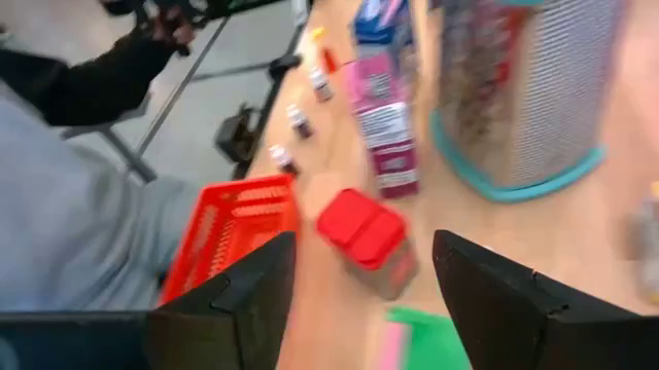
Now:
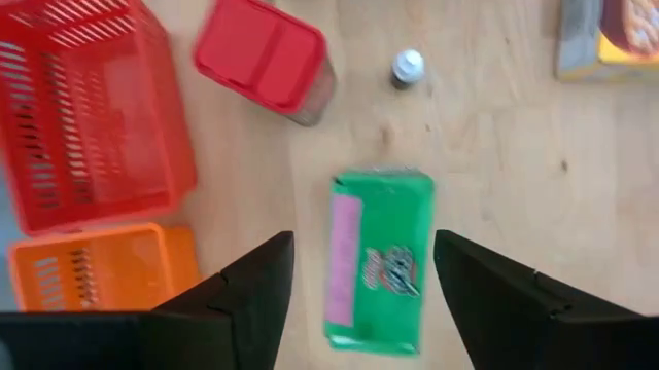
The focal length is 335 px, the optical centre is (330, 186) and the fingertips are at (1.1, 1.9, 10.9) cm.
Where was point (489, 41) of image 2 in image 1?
[564, 256]
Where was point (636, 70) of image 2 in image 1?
out of view
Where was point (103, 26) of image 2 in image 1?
[266, 207]
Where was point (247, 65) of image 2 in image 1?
[348, 232]
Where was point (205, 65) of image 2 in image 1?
[322, 230]
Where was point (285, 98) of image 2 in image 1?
[371, 257]
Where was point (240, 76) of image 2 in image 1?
[342, 239]
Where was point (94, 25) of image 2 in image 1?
[261, 206]
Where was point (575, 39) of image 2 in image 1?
[654, 259]
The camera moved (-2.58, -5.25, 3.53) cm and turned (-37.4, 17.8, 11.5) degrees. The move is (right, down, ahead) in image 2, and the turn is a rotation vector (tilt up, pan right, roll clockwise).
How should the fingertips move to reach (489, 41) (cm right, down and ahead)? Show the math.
Same point in image 1: (564, 256)
Lens distortion: small
Without the rotation = (564, 256) rotated by (37.4, -17.8, -11.5) degrees = (436, -7)
Parallax in x = 436 − 489 = -53 px
Pixels from centre = 436 − 330 = 106 px
Depth = (focal length × move right − pixels from centre × move ahead) / parallax = (335 × (-2.58) − 106 × 3.53) / (-53) = (-864.3 − 374.18) / (-53) = -1238.48 / (-53) = 23.4 cm
Right of the camera ≈ 11.2 cm
Down from the camera ≈ -10.3 cm
Offset = (right, down, depth) − fingertips = (11.2, -10.3, 23.4) − (1.1, 1.9, 10.9) = (10.1, -12.2, 12.5) cm
Between the fingers? no
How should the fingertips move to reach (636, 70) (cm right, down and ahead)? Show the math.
Same point in image 1: out of view, so can't triangulate
Depth by eye ≈ 20.3 cm
Right of the camera ≈ 18.8 cm
Down from the camera ≈ -7.1 cm
Offset = (right, down, depth) − fingertips = (18.8, -7.1, 20.3) − (1.1, 1.9, 10.9) = (17.7, -9.0, 9.4) cm
Between the fingers? no
